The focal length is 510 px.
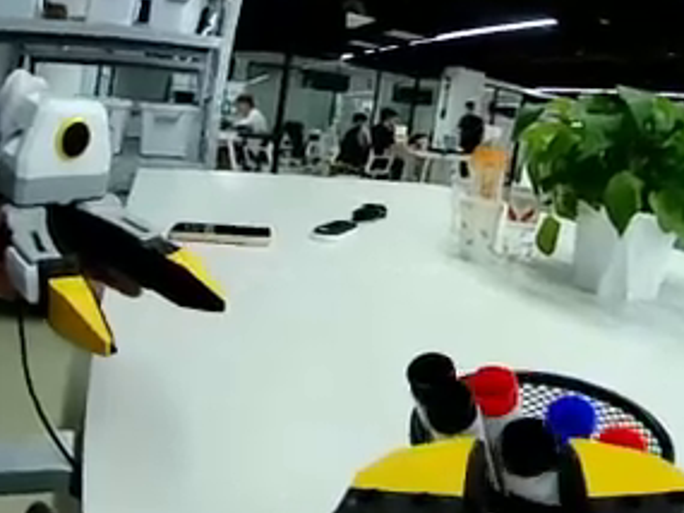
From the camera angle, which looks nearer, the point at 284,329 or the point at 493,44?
the point at 284,329

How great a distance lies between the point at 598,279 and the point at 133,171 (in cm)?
207.6

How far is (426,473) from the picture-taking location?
0.088m

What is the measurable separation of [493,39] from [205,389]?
18.260 feet

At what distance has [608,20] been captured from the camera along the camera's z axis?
4159mm

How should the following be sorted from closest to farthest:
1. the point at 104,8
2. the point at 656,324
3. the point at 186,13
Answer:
the point at 656,324 < the point at 104,8 < the point at 186,13

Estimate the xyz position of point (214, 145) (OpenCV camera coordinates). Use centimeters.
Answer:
(-58.1, -46.7, 215.9)

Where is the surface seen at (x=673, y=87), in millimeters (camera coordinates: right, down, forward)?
(3292, -1744, 4141)

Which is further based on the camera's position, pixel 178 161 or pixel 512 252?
pixel 178 161

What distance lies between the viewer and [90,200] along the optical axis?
0.292 metres

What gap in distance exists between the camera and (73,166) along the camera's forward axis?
27.8 centimetres

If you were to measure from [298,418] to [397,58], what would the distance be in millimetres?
5751

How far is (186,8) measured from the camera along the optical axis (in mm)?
2166

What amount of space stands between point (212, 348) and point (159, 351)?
0.151 feet

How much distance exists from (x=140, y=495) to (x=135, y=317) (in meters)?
0.242

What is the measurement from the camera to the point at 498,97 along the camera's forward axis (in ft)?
16.811

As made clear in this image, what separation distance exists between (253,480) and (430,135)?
18.506 ft

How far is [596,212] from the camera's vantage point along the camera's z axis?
2.048ft

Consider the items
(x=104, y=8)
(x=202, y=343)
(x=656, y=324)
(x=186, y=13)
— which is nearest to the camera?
(x=202, y=343)

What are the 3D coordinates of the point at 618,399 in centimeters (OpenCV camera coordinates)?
(10.2, 5.8, 16.9)

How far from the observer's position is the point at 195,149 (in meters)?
2.417

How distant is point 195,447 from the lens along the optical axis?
28.1cm

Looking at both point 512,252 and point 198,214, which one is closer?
point 512,252
